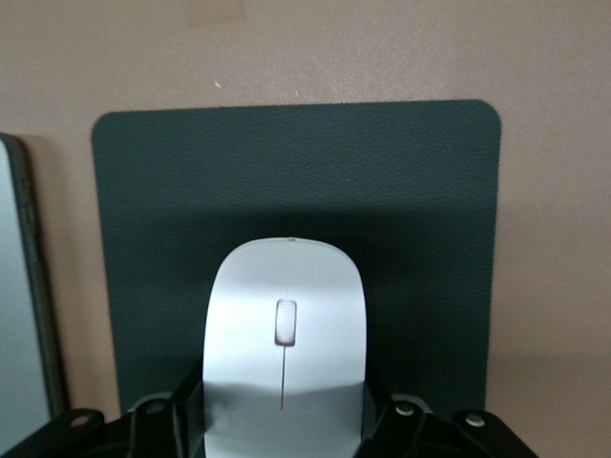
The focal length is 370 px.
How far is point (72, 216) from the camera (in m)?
0.154
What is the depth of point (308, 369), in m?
0.133
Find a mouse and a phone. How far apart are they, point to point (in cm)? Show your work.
Mouse: at (283, 372), depth ≈ 13.3 cm
Phone: at (32, 386), depth ≈ 15.6 cm
Difference in the image plane ≈ 10.9 cm
Depth difference = 15.6 - 13.3 = 2.3 cm
Distance = √(difference in the image plane² + depth difference²) = √(10.9² + 2.3²) = 11.1 cm
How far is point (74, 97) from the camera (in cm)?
14.7
